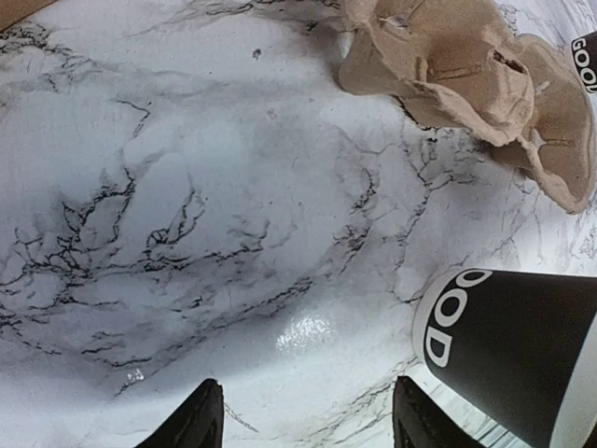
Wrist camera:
**Next: depth of the point at (422, 375) minus depth of the point at (195, 245).**
4.9 cm

**I'd like the distance from the camera to the point at (339, 278).**
13.8 cm

**I'd like to know which is nearer the camera: the point at (343, 175) or the point at (48, 297).**
The point at (48, 297)

**Distance of the point at (142, 34) from the lens?**
9.9 cm

**Give me the range from the camera to the point at (196, 367).**
11.7 cm

**Not the pixel distance, the real one: how far is the point at (142, 34) from the point at (196, 367)?**
13.9 cm

